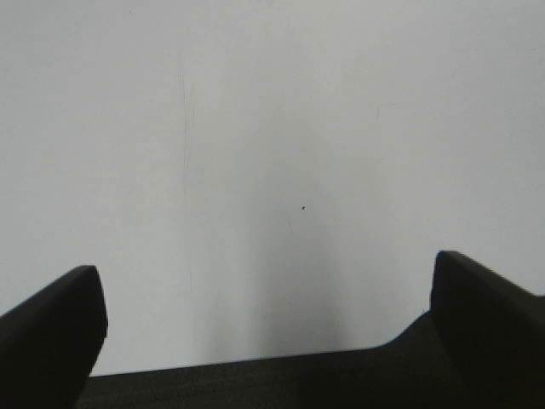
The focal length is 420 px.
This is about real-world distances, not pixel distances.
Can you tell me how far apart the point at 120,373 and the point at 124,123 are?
206 millimetres

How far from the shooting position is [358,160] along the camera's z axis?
0.369 meters

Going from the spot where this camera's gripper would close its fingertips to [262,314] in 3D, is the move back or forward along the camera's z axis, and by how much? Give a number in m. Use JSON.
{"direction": "forward", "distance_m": 0.204}

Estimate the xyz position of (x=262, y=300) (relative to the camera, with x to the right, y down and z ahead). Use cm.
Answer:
(-0.6, 8.9, 32.9)

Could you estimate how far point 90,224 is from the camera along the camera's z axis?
34.7 centimetres

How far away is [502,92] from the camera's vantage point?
0.392 meters

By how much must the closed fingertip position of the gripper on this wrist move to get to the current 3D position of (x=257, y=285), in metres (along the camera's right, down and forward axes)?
(-0.010, 0.047, 0.212)

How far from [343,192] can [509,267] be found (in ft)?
0.470

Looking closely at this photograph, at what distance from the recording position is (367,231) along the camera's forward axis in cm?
34.8

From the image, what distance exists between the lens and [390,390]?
303 mm

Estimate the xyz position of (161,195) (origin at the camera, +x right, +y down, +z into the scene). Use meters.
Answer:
(-0.093, 0.008, 0.356)

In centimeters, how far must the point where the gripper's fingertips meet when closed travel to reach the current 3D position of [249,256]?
22.1

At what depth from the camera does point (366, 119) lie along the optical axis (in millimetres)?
382

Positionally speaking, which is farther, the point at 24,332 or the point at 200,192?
the point at 200,192

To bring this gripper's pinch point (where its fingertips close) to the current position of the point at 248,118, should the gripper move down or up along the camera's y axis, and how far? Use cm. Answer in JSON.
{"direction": "up", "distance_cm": 9.2}

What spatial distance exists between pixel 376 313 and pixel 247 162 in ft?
0.533

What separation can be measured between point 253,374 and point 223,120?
21.1 centimetres

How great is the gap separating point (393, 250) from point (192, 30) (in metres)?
0.278

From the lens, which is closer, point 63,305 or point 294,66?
point 63,305

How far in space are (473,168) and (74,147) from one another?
347 mm

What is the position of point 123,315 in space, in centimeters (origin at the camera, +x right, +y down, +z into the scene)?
(-11.2, 9.9, 32.4)

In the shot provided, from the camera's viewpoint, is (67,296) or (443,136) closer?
(67,296)

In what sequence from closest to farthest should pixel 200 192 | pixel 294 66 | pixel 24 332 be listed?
pixel 24 332
pixel 200 192
pixel 294 66

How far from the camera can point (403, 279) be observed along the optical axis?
1.101 feet

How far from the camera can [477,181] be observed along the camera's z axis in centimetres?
36.3

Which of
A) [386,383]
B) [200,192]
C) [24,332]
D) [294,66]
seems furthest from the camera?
[294,66]

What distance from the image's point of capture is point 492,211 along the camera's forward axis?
355 millimetres
